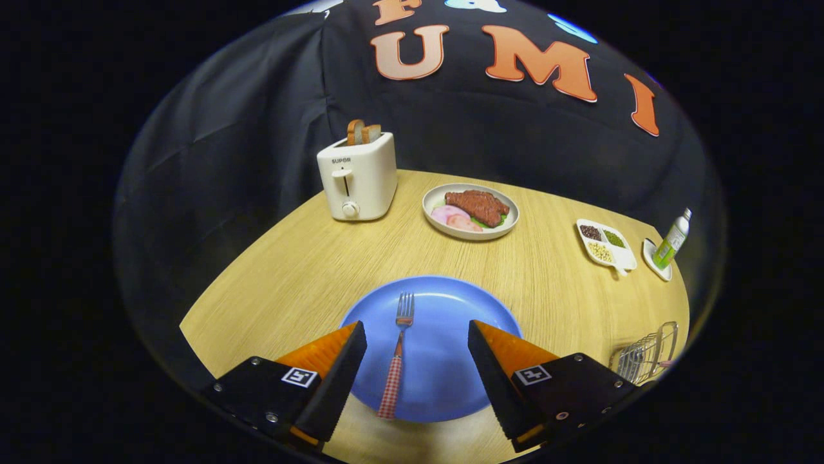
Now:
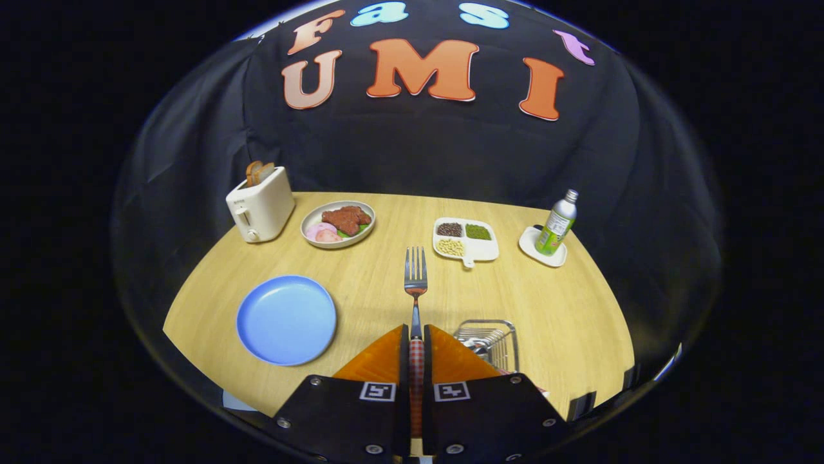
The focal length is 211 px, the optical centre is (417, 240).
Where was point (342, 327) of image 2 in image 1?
hidden
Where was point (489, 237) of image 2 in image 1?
[623, 245]
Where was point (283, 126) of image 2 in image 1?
[373, 98]
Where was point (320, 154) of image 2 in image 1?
[425, 131]
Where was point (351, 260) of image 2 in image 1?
[501, 257]
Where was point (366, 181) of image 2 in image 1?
[478, 167]
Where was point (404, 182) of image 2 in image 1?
[522, 174]
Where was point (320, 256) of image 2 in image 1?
[456, 248]
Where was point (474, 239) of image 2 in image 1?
[615, 246]
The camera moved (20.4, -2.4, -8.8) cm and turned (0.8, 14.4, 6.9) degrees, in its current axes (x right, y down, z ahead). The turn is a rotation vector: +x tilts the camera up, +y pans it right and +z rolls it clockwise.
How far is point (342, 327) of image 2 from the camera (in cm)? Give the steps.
In image 1: hidden, so can't triangulate
Estimated depth ≈ 30.8 cm
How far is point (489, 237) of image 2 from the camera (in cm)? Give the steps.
In image 1: (623, 245)
Lens distortion: too large to triangulate
Estimated depth ≈ 50.4 cm
